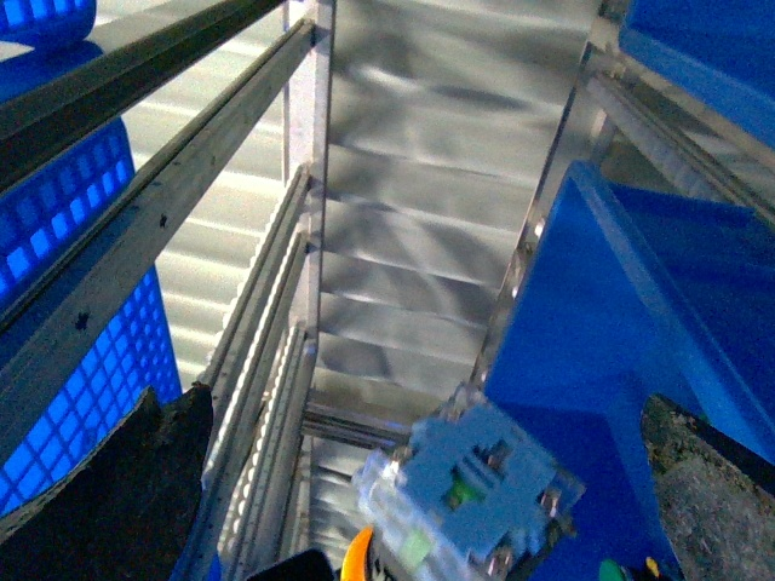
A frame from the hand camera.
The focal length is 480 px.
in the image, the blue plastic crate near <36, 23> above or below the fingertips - Above
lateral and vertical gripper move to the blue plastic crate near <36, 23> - Left: 19.0 centimetres and up: 6.8 centimetres
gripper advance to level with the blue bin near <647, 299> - 15.9 centimetres
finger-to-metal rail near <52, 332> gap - 21.2 centimetres
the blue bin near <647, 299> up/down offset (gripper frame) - Down: 6.8 centimetres
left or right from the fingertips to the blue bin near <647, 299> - Right
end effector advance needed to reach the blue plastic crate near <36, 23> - 20.9 centimetres
